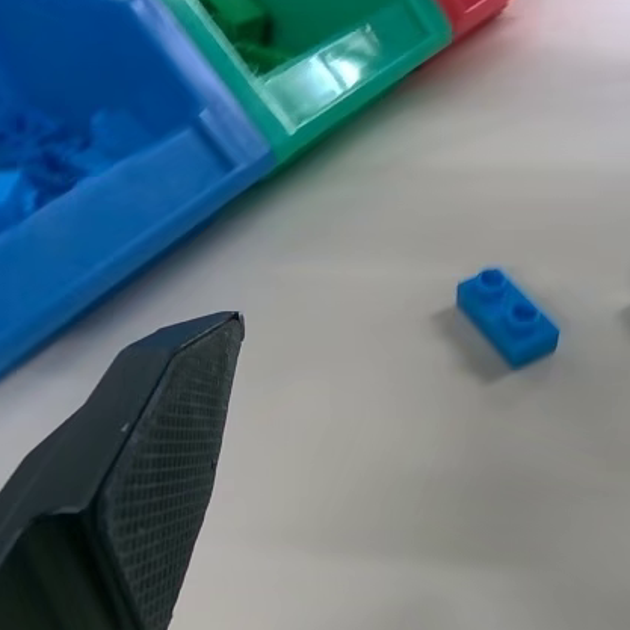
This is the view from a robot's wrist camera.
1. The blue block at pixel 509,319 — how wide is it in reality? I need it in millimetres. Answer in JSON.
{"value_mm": 16}
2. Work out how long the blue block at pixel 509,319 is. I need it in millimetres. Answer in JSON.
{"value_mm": 30}
